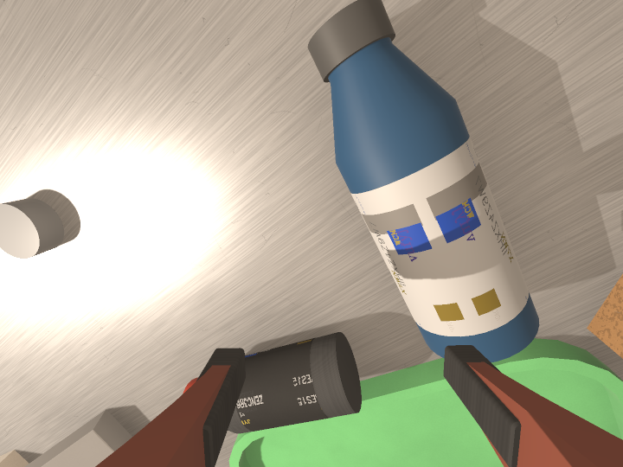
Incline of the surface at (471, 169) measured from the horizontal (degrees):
45
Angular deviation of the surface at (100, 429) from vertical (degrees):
27
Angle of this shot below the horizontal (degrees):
69
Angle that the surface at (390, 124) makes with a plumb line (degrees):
66
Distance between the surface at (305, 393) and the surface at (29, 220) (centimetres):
18.4
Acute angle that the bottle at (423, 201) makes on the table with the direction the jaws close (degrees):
62
